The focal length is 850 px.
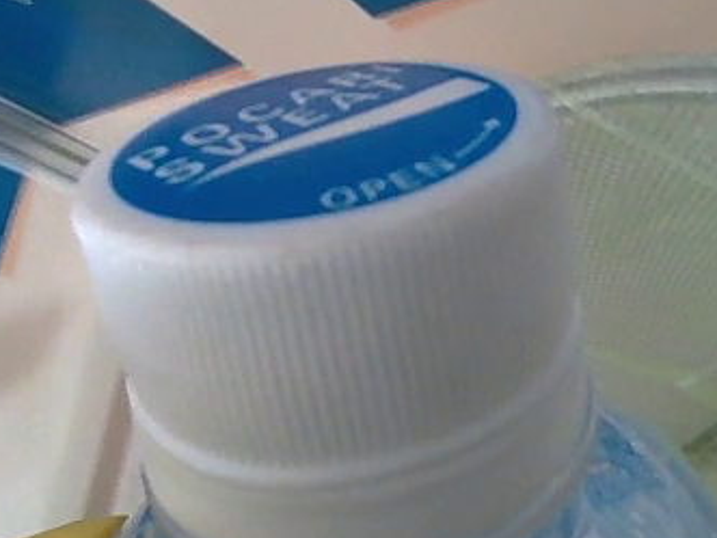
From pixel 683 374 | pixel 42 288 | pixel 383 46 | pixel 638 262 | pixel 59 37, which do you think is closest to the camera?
pixel 638 262

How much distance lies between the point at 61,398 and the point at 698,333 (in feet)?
2.081

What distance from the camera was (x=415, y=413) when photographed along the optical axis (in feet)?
0.210

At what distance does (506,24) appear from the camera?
1.650 ft

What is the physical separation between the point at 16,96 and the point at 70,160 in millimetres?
86

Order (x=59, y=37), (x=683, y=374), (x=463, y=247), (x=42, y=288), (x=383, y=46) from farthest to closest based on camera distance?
(x=42, y=288)
(x=59, y=37)
(x=383, y=46)
(x=683, y=374)
(x=463, y=247)

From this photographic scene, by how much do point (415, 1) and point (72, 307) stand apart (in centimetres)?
48.0

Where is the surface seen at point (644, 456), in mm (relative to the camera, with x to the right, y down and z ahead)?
(28, 18, 81)

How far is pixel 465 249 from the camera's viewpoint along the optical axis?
62 mm

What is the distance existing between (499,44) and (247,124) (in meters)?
0.470

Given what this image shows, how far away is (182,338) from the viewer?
64mm

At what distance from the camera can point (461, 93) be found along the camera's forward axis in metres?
0.079

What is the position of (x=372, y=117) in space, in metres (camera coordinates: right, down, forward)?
(0.001, -0.014, 0.076)

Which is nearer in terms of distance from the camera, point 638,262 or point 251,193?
point 251,193

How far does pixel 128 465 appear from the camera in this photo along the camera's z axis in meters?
0.776

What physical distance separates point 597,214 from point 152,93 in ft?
1.651

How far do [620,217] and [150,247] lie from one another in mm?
213

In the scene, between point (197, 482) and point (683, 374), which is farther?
point (683, 374)

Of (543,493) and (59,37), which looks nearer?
(543,493)

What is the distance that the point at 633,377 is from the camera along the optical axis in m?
0.347

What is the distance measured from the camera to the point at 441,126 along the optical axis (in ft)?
0.237

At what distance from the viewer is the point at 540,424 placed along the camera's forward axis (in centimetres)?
7.0

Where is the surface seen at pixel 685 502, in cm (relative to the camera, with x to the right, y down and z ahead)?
(3.1, 2.2, 7.8)
